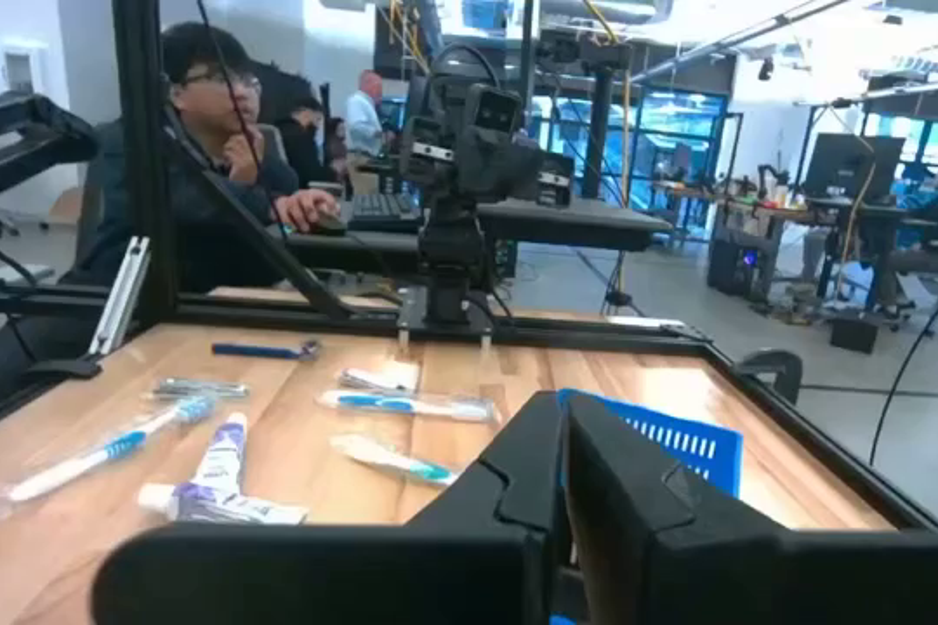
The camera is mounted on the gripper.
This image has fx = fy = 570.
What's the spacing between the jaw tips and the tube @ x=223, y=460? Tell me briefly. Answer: Approximately 38.6 cm.
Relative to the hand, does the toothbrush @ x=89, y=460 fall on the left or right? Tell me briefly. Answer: Going by the photo, left.
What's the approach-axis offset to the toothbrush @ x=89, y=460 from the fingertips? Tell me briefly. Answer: I'd say 24.9 cm.
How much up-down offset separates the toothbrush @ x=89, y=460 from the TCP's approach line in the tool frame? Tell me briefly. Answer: Should be 18.8 cm down.
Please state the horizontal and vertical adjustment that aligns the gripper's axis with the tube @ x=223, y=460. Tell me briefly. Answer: You'd move 22.5 cm left and 18.8 cm down.
